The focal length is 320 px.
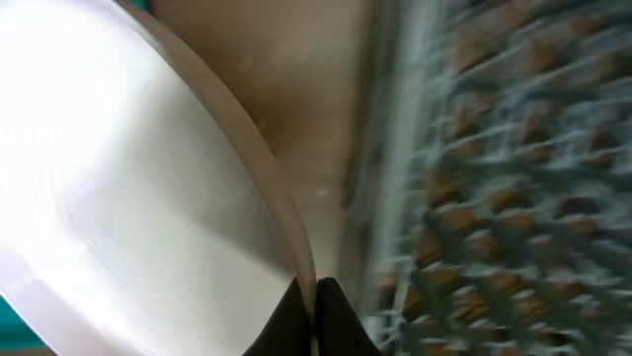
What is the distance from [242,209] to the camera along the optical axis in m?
0.10

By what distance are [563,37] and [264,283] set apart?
265 mm

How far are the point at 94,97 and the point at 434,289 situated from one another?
28.0 centimetres

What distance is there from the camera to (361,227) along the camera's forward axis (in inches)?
10.66

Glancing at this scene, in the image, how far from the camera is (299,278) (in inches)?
3.23

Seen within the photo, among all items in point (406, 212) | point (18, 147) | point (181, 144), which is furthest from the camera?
point (406, 212)

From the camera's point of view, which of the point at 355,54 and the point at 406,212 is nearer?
the point at 355,54

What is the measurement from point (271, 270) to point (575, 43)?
0.27 meters

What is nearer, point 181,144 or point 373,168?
point 181,144

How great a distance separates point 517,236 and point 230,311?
24.9cm

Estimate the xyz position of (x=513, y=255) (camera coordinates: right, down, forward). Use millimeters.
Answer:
(171, 67, 271)

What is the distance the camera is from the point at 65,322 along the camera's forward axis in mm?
150

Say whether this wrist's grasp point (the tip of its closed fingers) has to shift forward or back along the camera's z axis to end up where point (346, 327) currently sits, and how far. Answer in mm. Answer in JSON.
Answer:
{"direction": "back", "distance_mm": 32}

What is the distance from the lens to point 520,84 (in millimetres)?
236

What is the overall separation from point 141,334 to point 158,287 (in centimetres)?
3.2

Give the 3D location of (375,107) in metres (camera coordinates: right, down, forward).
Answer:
(0.048, -0.053, 0.246)

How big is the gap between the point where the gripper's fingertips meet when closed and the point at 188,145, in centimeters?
6.2

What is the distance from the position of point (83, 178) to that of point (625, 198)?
1.200 feet

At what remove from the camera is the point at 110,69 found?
0.10 meters

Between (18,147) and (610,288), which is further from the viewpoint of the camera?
(610,288)

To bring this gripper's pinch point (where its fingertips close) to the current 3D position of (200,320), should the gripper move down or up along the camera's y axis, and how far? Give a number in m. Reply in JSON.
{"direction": "down", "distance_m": 0.025}

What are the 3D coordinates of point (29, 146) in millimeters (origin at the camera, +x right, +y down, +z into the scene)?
(-115, -12, 129)

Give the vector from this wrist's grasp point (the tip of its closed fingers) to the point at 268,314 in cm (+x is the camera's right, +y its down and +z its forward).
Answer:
(-1.6, 1.6, 2.2)

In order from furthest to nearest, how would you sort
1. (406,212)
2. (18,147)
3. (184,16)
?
(406,212)
(184,16)
(18,147)

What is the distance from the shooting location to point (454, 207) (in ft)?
0.86

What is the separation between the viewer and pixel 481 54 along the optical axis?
23.2cm

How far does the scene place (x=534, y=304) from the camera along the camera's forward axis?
28.1cm
